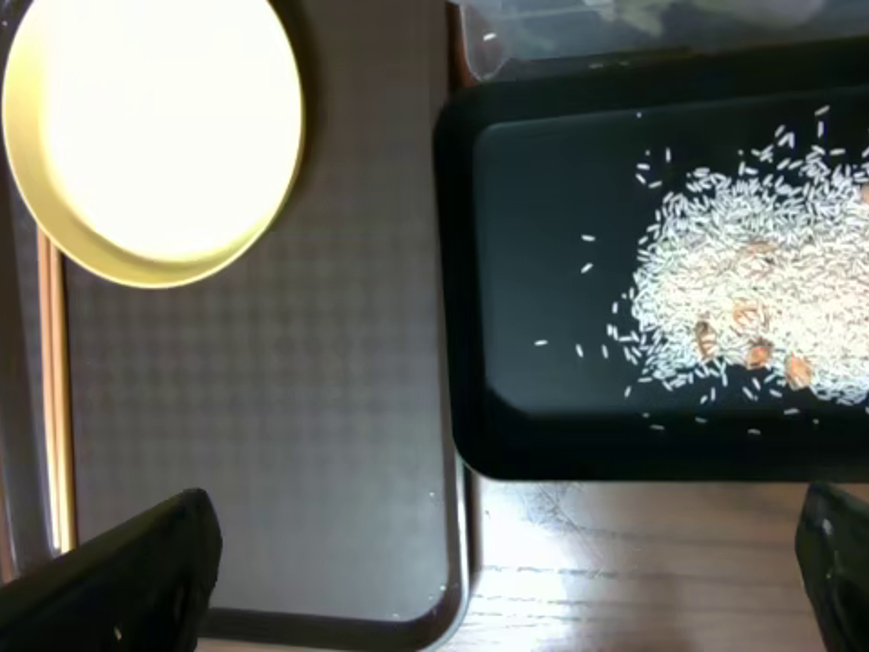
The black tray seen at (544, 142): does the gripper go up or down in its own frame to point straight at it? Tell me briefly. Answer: Shift up.
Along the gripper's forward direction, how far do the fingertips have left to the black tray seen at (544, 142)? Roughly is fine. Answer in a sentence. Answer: Counting only the direction the gripper points, the black tray seen at (544, 142) is ahead of the jaw tips by 239 mm.
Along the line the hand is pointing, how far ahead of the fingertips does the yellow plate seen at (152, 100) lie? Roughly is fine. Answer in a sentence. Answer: Along the gripper's pointing direction, the yellow plate lies ahead of the fingertips by 280 mm.
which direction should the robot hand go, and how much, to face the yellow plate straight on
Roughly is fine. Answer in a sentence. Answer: In the plane normal to the approach direction, the tool must move to align with the yellow plate by 197 mm left and 49 mm up.
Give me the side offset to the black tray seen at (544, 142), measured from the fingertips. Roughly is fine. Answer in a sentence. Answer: The side offset from the fingertips to the black tray seen at (544, 142) works out to 23 mm right.
